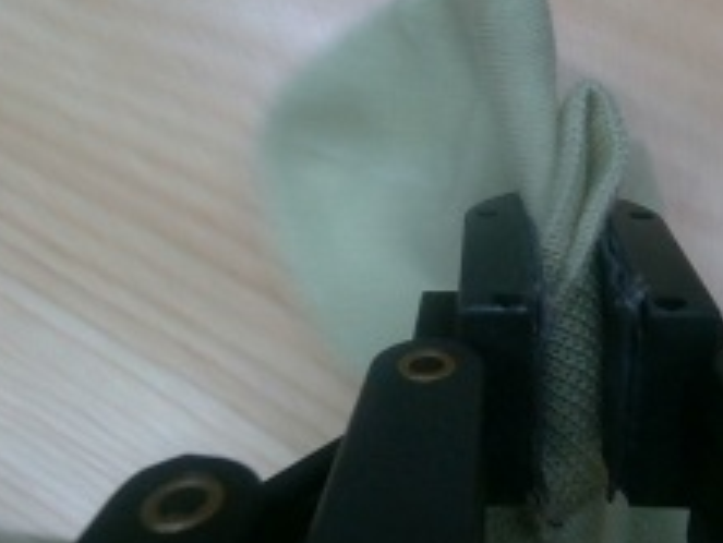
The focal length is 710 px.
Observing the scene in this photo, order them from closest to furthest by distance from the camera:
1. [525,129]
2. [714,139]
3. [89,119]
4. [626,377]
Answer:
1. [626,377]
2. [525,129]
3. [714,139]
4. [89,119]

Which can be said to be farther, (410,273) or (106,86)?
(106,86)

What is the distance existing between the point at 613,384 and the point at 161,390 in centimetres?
8.5

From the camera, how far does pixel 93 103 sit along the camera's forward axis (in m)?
0.15

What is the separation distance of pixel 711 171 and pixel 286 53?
0.09 meters

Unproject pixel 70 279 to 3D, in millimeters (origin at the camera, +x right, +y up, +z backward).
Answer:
(-53, -1, -144)

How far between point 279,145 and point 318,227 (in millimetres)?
19

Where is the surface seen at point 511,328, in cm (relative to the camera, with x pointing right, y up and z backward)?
(1.6, -0.6, -7.5)

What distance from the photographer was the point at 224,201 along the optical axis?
0.14m

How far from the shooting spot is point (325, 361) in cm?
12.4

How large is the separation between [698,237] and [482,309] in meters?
0.07

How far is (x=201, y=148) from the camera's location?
146 millimetres

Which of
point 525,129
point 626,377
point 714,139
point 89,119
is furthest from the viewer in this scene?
point 89,119

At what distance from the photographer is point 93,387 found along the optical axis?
13.8cm

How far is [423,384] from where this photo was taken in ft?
0.23

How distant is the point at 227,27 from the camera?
0.499ft

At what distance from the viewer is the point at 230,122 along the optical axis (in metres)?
0.15

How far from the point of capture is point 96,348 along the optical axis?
0.14 meters

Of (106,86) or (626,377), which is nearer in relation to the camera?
(626,377)

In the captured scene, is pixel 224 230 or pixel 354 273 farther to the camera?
pixel 224 230

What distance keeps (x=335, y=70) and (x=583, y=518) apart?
87 millimetres

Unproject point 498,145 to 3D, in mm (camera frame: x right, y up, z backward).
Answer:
(23, 21, -114)

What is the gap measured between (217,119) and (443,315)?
0.261ft
